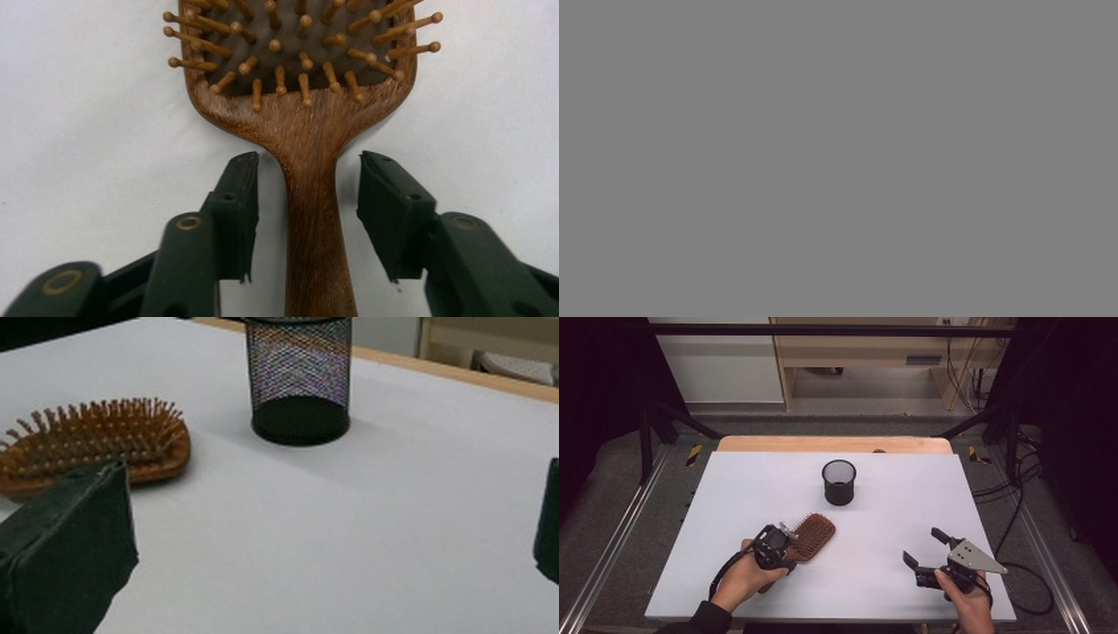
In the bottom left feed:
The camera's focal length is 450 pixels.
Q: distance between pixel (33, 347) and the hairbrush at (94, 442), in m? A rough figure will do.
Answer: They're about 0.35 m apart.
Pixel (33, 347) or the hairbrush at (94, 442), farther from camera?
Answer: I think pixel (33, 347).
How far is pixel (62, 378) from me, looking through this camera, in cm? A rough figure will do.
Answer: About 49 cm.
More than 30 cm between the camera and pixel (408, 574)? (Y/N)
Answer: N
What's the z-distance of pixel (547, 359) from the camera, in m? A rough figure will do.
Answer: Around 1.31 m.
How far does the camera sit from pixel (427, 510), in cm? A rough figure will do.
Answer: Somewhere near 28 cm.
